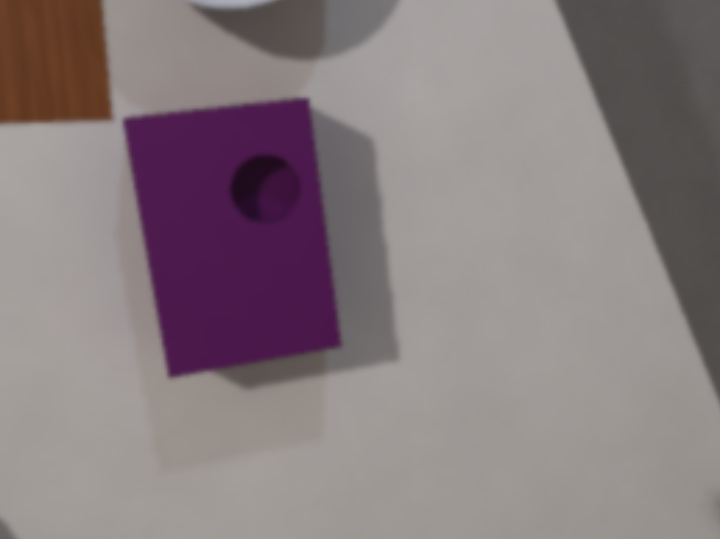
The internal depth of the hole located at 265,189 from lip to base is 1.6 cm.
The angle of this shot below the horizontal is 74 degrees.
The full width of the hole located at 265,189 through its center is 3.0 cm.
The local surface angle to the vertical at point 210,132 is 90 degrees.
